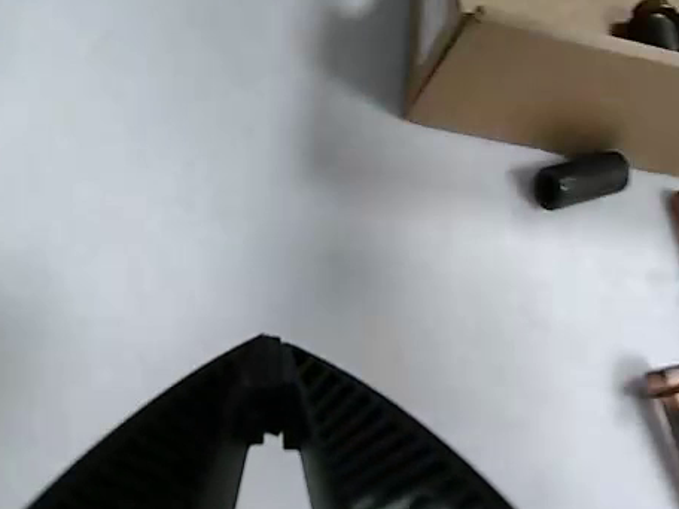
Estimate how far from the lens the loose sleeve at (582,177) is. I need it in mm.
262
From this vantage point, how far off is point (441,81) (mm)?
250
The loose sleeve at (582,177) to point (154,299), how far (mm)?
166
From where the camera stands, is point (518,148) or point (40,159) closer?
point (40,159)
